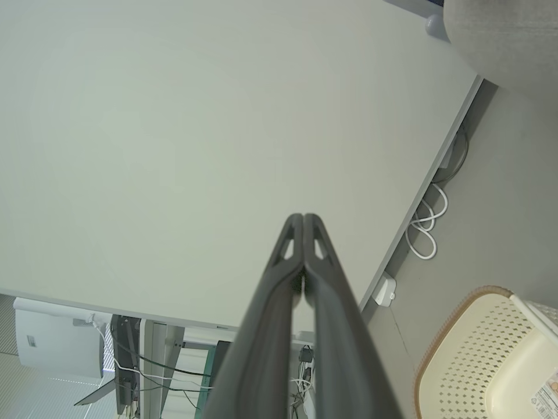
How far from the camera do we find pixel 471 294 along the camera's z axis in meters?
0.398

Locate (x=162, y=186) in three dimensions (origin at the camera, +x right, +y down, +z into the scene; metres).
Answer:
(-0.274, -0.054, 0.696)

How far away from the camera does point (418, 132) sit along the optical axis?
25.00 inches

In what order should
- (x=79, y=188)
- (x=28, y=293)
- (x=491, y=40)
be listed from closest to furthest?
(x=491, y=40), (x=79, y=188), (x=28, y=293)

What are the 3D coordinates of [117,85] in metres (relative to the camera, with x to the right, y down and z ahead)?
(-0.324, -0.250, 0.590)

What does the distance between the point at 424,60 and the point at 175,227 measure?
2.286 feet

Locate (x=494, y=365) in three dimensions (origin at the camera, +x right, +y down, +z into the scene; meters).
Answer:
(0.378, 0.276, 0.454)

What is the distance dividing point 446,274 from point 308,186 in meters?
0.401

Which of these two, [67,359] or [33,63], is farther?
[67,359]

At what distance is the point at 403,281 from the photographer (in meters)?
0.820

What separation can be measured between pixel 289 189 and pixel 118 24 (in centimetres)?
46.8

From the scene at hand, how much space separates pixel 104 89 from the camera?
594 millimetres

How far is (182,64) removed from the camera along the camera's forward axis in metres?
0.572

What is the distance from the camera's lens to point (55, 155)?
656mm

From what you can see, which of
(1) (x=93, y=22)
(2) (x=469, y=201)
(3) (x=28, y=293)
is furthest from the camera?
(3) (x=28, y=293)

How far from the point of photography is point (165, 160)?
66.7 centimetres

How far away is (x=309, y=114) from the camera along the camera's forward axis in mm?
617

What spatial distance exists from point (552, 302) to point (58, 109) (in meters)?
0.988

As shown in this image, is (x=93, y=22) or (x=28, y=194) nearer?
(x=93, y=22)

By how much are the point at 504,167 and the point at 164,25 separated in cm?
73.6

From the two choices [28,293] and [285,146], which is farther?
[28,293]

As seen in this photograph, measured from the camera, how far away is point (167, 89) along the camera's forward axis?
1.947 feet

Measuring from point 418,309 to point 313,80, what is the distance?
2.079 ft
